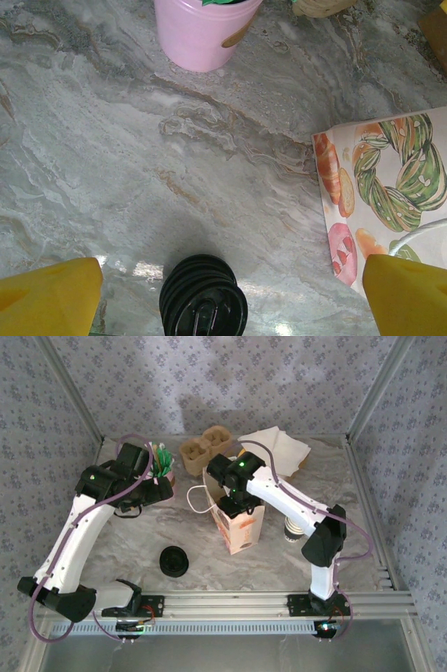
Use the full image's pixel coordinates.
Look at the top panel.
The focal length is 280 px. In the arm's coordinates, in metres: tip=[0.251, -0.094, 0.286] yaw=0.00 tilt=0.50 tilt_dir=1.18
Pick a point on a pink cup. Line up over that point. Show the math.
Pink cup: at (199, 31)
Spot straight below the gripper: (188, 199)
Gap right in the image ≈ 0.004 m
Gap up in the image ≈ 0.163 m
Image right, in the arm's axes = (cos(yaw), sin(yaw)) = (cos(0.00), sin(0.00)) = (1.000, 0.000)
Image up, in the arm's axes = (-sin(yaw), cos(yaw)) = (0.000, 1.000)
Move = gap right · image right + gap up · image up = 0.004 · (1.000, 0.000) + 0.163 · (0.000, 1.000) = (0.004, 0.163) m
Goal = tip + move = (0.251, -0.094) + (0.004, 0.163) = (0.255, 0.069) m
Length of the move = √(0.004² + 0.163²) = 0.163 m
Lined up before the move (within 0.02 m)? 0.163 ≥ 0.02, so no
